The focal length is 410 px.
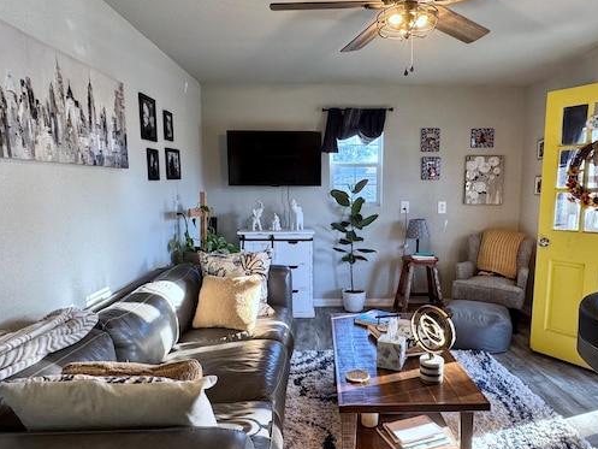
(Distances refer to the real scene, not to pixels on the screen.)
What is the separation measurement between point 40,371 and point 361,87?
12.8 feet

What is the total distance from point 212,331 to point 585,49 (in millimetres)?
3473

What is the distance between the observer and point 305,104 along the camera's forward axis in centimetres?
445

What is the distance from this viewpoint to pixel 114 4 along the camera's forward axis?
2505mm

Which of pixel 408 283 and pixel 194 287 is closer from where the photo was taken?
pixel 194 287

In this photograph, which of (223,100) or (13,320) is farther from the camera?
(223,100)

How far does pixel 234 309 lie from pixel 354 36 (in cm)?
206

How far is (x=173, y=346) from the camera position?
2.31 metres

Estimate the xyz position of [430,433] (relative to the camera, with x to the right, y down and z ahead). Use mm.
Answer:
(609, 971, 1842)

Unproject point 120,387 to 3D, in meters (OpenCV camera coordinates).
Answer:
(-0.46, 0.42, 1.07)

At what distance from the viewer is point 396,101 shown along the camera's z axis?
14.6 feet

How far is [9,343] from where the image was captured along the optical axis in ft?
4.53

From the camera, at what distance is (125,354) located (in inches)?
71.7

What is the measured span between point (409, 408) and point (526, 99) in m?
4.00

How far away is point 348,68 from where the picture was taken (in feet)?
12.4

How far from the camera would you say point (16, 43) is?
5.69ft

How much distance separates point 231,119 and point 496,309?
3.21 m

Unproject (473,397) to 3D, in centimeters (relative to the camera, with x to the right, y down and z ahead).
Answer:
(72, 72, 164)

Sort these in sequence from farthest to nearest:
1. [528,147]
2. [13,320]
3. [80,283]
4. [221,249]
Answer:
[528,147] → [221,249] → [80,283] → [13,320]

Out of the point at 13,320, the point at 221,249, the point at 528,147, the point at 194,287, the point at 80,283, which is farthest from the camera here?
the point at 528,147

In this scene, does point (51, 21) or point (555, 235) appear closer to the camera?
point (51, 21)

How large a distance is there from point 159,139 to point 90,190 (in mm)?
1124

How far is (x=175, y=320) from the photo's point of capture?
93.4 inches
